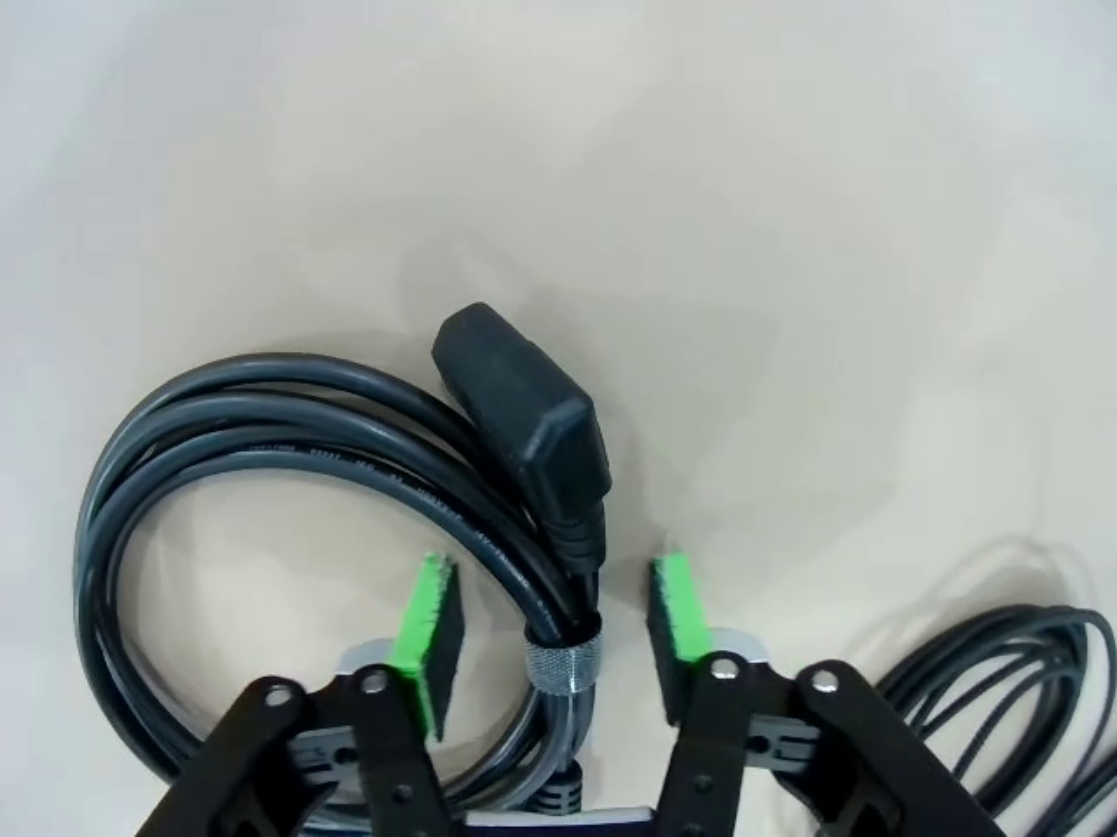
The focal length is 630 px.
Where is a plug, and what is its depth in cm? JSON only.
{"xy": [526, 410], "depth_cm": 10.5}
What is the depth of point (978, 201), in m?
0.136
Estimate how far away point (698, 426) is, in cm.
14.5
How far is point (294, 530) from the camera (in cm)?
14.4
